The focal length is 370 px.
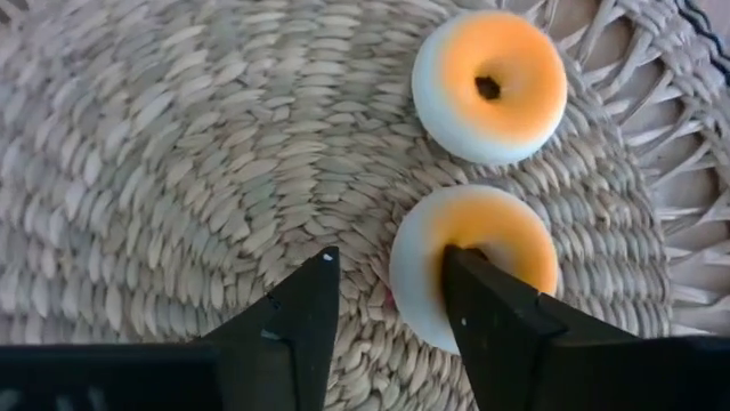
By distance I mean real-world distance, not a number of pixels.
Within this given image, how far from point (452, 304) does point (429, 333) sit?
0.012 metres

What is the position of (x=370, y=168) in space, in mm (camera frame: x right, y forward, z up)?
(2, 122, 11)

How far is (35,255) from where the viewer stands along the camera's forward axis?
0.349 feet

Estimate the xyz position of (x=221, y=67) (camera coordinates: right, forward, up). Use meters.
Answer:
(-0.045, 0.119, 0.043)

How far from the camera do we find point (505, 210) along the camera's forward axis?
10.5 centimetres

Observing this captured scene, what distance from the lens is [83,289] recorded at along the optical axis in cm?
10.7

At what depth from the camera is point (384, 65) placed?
0.126 m

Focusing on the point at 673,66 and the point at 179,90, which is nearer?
the point at 179,90

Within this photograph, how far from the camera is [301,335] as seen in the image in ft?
0.208

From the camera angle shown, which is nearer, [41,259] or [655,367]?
[655,367]

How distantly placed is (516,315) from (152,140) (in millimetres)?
111

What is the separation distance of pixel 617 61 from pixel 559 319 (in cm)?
12.3

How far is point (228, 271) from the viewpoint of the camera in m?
0.112

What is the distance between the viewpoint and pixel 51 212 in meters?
0.108

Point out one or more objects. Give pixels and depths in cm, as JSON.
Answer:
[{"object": "orange donut", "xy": [514, 247], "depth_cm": 10.6}]

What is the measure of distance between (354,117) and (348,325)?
0.067 m

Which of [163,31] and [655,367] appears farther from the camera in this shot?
[163,31]

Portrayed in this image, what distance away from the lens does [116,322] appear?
4.22 inches
